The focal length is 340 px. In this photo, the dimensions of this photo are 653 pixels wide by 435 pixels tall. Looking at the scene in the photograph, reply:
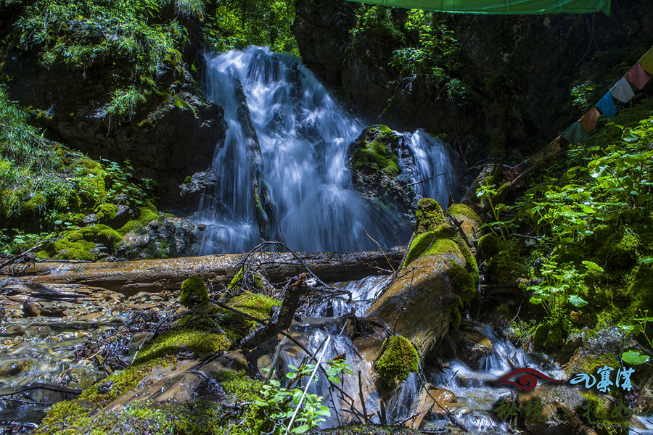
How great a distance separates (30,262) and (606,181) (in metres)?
7.08

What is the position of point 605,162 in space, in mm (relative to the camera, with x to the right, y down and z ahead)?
(3033, -604, 3676)

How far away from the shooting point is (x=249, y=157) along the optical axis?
935 cm

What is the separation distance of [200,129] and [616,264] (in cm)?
864

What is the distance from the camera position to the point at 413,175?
387 inches

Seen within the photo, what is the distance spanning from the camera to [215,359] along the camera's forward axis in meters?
1.86

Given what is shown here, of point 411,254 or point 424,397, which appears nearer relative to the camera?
point 424,397

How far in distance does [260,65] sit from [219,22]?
21.5 ft

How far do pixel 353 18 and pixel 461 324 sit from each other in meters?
13.6

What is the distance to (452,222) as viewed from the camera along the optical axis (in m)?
4.50

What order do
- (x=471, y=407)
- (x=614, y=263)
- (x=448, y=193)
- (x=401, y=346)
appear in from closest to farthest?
1. (x=401, y=346)
2. (x=471, y=407)
3. (x=614, y=263)
4. (x=448, y=193)

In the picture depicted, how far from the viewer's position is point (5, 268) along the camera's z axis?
456 centimetres

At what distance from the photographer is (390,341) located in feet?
7.37

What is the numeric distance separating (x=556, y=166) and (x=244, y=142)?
744cm

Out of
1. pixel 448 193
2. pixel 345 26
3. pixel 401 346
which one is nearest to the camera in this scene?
pixel 401 346

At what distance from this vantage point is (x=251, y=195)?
8805 millimetres

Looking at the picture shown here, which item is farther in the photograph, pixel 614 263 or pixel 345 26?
pixel 345 26

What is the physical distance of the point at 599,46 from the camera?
8141mm

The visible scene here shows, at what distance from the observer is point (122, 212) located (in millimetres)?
6504

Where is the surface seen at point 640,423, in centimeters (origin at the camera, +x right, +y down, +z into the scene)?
(219, 143, 236)

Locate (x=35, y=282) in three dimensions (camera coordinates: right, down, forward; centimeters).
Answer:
(-373, 83, 432)

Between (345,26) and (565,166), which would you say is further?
(345,26)

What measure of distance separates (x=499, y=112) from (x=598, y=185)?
6874mm
